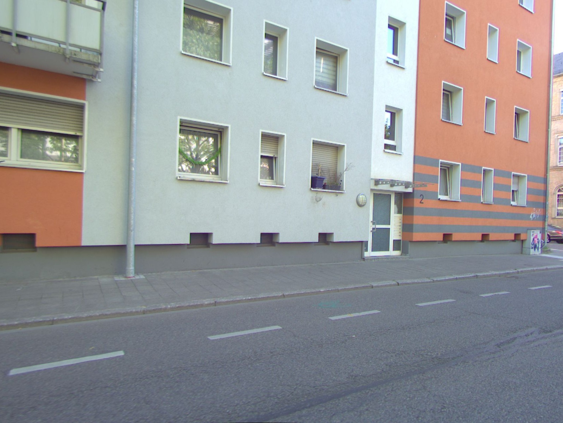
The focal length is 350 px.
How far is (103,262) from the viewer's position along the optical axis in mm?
7113

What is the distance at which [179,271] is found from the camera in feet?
25.2

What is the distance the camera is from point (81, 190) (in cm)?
668

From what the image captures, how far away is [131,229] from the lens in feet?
23.4

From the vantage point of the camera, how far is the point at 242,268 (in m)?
8.46

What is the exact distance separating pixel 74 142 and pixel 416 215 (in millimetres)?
10513

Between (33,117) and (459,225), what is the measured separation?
13.9 meters

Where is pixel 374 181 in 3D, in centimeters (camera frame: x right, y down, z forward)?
(295, -92, 1121)

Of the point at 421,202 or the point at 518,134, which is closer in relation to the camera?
the point at 421,202

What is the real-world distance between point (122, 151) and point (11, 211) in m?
2.26

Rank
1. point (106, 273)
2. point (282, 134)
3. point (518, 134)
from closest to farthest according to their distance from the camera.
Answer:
point (106, 273) < point (282, 134) < point (518, 134)

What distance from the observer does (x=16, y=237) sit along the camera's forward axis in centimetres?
639

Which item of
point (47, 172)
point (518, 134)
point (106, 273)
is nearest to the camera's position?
point (47, 172)

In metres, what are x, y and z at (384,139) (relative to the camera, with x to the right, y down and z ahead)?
(3.43, -2.32, 11.81)

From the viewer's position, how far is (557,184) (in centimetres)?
3154

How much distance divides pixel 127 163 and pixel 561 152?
1436 inches

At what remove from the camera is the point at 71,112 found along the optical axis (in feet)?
22.5

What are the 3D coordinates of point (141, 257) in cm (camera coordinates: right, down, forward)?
(-311, 97, 751)

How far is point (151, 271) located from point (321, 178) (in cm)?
541

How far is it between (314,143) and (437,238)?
6584 mm

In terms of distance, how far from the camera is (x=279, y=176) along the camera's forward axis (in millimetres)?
9320

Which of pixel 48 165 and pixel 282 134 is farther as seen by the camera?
pixel 282 134

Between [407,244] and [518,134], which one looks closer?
[407,244]
